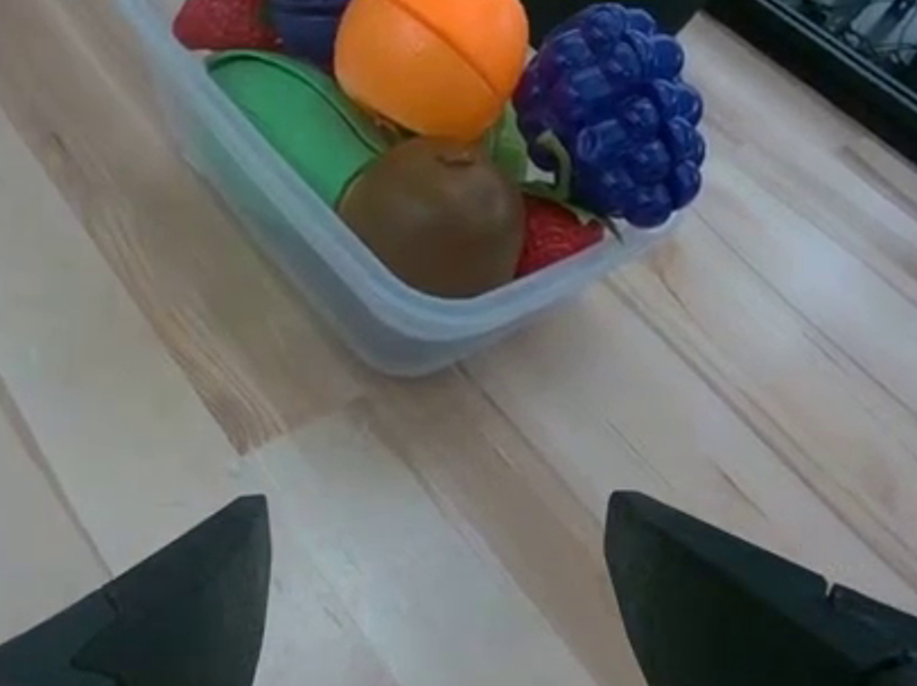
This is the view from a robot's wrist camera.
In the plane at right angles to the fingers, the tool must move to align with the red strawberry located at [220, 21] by 6.0 cm to the left and 8.6 cm up.
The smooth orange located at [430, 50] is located 13.3 cm from the end effector's fingertips.
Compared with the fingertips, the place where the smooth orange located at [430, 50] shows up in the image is higher.
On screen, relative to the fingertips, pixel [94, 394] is higher.
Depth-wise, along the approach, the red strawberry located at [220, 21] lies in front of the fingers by 16.8 cm.
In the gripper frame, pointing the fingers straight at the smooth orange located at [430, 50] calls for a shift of 0.4 cm to the right and 7.3 cm up.
